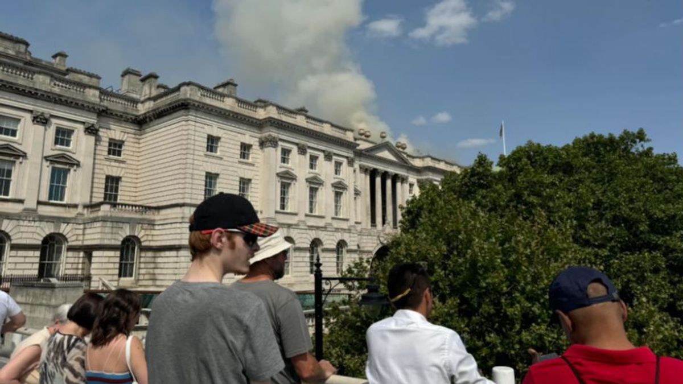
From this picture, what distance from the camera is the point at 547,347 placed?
10961 mm

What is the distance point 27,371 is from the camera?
4.27 meters

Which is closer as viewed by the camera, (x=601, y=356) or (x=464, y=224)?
(x=601, y=356)

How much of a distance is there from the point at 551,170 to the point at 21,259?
31.0m

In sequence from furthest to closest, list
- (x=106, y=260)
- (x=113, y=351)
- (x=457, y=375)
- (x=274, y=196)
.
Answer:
(x=274, y=196) > (x=106, y=260) > (x=113, y=351) > (x=457, y=375)

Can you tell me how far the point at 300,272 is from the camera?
124 ft

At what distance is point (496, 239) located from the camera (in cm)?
1202

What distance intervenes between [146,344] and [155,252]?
32120mm

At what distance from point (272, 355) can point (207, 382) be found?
1.07 feet

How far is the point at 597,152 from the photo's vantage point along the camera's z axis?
2441 centimetres

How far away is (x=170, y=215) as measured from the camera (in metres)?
31.6

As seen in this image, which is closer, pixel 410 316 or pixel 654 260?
pixel 410 316

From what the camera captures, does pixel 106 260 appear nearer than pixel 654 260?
No

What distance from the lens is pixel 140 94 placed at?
127 feet

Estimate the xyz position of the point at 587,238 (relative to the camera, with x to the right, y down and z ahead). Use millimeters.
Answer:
(10254, 1944, 18484)

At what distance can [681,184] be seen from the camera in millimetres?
22266

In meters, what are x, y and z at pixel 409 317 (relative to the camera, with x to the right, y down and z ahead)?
(0.48, 0.89, 3.13)

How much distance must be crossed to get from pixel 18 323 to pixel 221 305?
5038mm

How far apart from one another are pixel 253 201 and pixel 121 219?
10.2 meters

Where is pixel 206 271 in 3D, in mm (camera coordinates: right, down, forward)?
(-713, 419, 2350)

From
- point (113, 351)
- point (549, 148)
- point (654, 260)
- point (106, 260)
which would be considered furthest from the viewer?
point (106, 260)

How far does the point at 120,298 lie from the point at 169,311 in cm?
211

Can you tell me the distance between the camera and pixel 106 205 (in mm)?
29156
